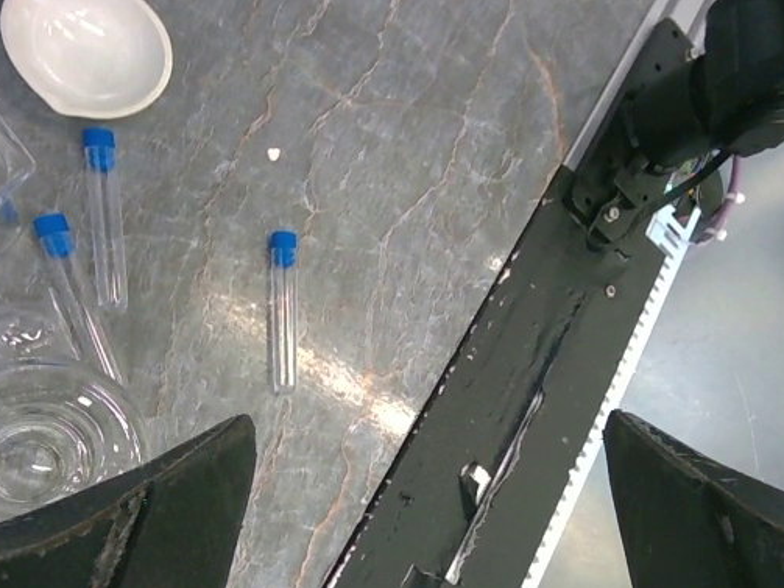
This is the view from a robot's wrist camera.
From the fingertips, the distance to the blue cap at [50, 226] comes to 21.7 cm.
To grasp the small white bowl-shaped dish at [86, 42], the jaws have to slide left.
